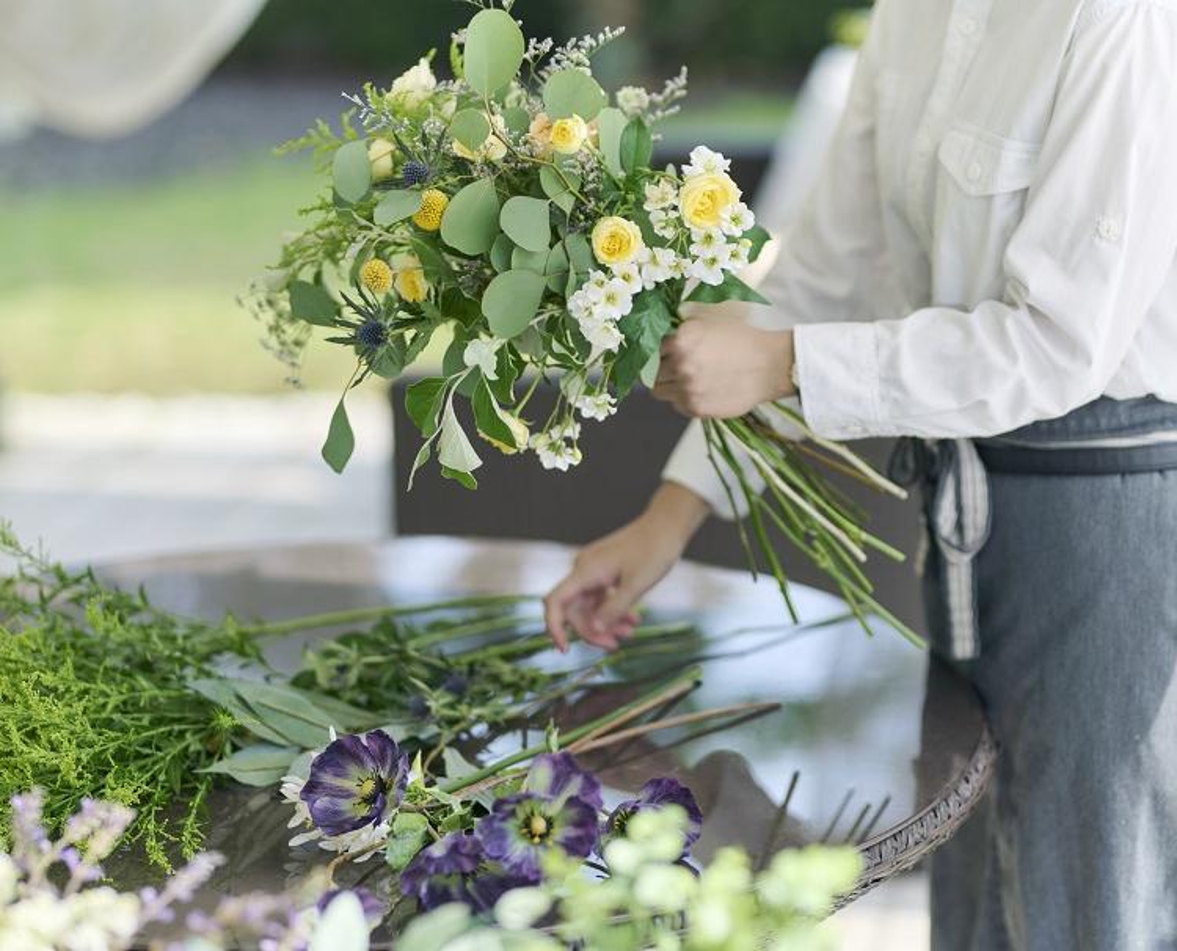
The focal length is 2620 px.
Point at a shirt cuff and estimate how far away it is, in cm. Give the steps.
Position in the image: (838, 378)
Endpoints: (826, 324), (851, 438)
Size in the image = sqrt((851 - 826)^2 + (438 - 324)^2) = 117 px
Actual size: about 10.5 cm
Depth = focal length * actual size / size in the image = 2620 * 10.5 / 117 = 235.1 cm
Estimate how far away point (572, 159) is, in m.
2.199
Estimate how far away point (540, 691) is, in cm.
254.8
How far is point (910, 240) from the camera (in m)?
2.560
